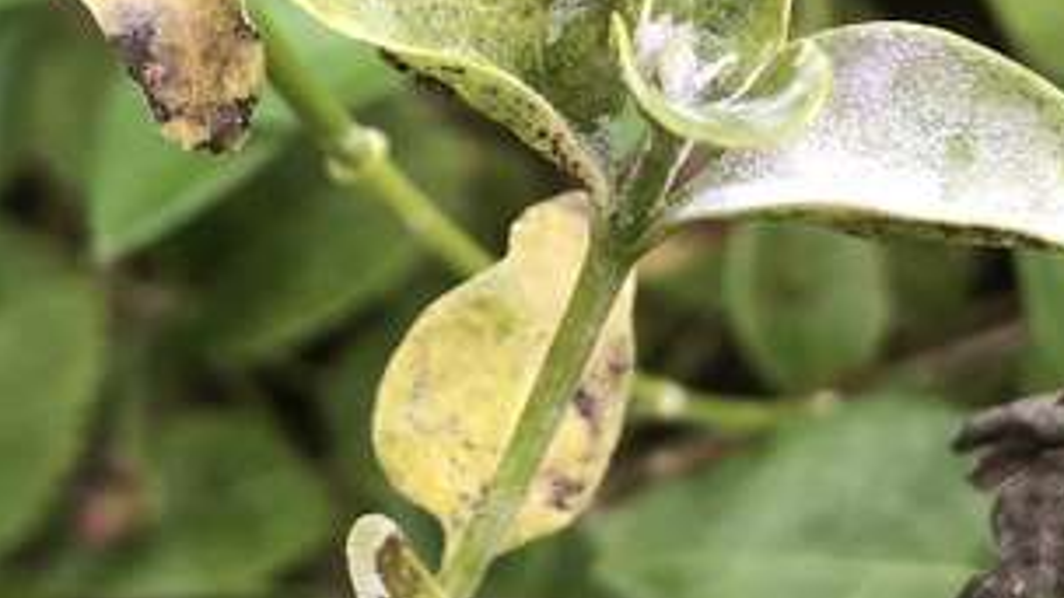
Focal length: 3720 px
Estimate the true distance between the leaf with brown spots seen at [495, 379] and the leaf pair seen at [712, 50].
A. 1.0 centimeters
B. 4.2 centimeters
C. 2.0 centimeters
B. 4.2 centimeters
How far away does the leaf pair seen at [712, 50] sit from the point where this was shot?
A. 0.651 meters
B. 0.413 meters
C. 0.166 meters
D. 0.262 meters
D. 0.262 meters
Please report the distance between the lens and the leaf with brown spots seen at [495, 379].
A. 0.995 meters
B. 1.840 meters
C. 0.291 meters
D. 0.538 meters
C. 0.291 meters
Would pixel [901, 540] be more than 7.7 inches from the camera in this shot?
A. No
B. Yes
B. Yes
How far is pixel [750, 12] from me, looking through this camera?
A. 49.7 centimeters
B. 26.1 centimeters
B. 26.1 centimeters
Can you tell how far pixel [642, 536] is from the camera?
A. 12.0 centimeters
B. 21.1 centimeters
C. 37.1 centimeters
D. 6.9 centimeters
C. 37.1 centimeters
